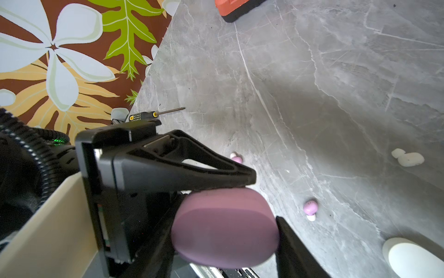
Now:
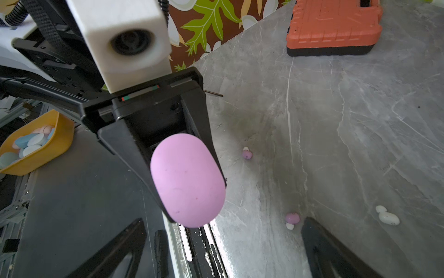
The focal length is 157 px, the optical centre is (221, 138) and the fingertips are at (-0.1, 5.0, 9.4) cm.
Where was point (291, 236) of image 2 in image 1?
[318, 225]
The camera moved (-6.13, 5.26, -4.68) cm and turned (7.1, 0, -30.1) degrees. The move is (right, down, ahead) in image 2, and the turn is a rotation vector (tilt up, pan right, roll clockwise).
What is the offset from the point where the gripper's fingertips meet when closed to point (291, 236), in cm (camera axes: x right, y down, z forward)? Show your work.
Match in image 1: (318, 225)
Lens distortion: small
Without the rotation = (318, 225) rotated by (-7.1, 0, 30.1) degrees = (260, 294)
Shift in y = 294 - 236 = 58 px
Pixels from centre = 294 - 138 = 156 px
Depth = (focal length × move down - pixels from centre × move ahead) / shift = (157 × 5.26 - 156 × (-4.68)) / 58 = (825.82 - (-730.08)) / 58 = 1555.9 / 58 = 26.8 cm
Right of the camera ≈ 12.1 cm
Down from the camera ≈ 15.8 cm
Offset = (right, down, depth) - fingertips = (12.1, 15.8, 26.8) - (-0.1, 5.0, 9.4) = (12.2, 10.8, 17.4) cm
Between the fingers? no
